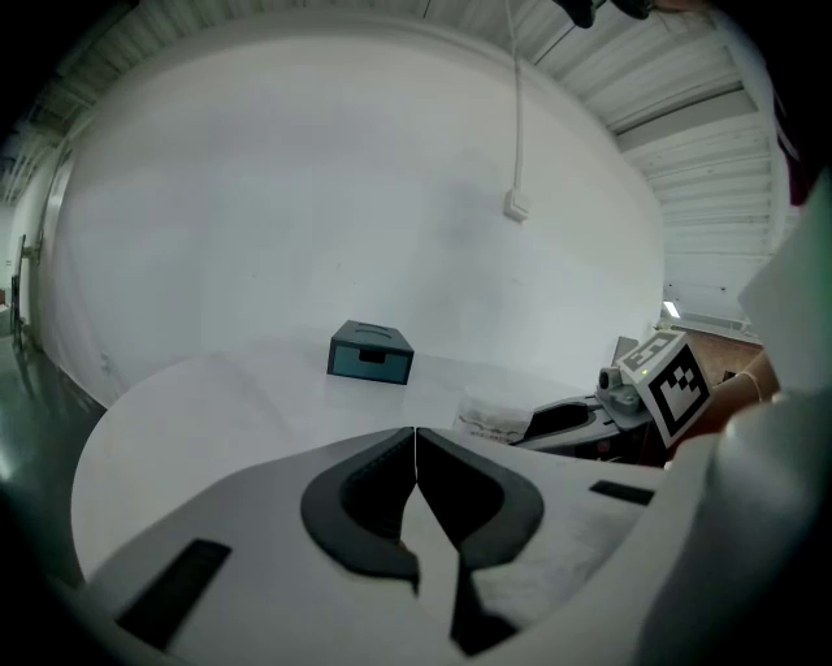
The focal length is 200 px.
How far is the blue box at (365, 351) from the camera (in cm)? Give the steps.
True size ≈ 14.6 cm
Edges: (331, 346), (412, 358)
Size in the image = √((412 − 331)² + (358 − 346)²) = 82 px
Depth = focal length × true size / size in the image = 200 × 14.6 / 82 = 35.6 cm
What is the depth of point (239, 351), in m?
0.314
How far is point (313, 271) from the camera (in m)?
0.507
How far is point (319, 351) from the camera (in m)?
0.435
